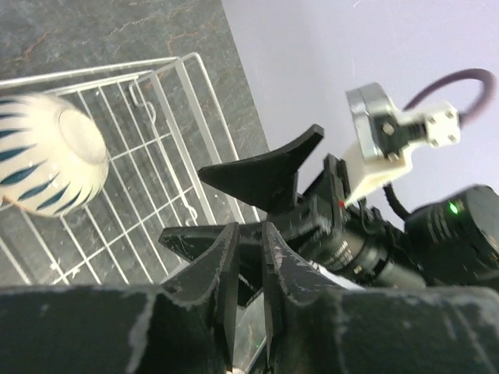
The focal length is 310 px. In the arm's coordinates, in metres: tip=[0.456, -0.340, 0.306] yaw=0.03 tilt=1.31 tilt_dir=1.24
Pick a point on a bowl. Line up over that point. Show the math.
Bowl: pixel (54, 155)
Where the gripper would land: (29, 246)
Error right in the picture ≈ -0.032 m, after correcting for the viewing angle (in raw pixels, the point is right of the landing spot)
Error up in the picture ≈ 0.065 m
Picture right, in the arm's axes = (cos(yaw), sin(yaw)) = (cos(0.03), sin(0.03)) = (1.000, 0.030)
Picture up, in the arm's axes = (-sin(yaw), cos(yaw)) = (-0.030, 1.000)
Move = error right * picture right + error up * picture up = -0.032 * (1.000, 0.030) + 0.065 * (-0.030, 1.000) = (-0.034, 0.064) m
Goal = tip + move = (0.456, -0.340) + (-0.034, 0.064) = (0.422, -0.276) m
Length of the move = sqrt((-0.034)^2 + 0.064^2) = 0.072 m
Lined up before the move (within 0.02 m)? 0.072 >= 0.02, so no
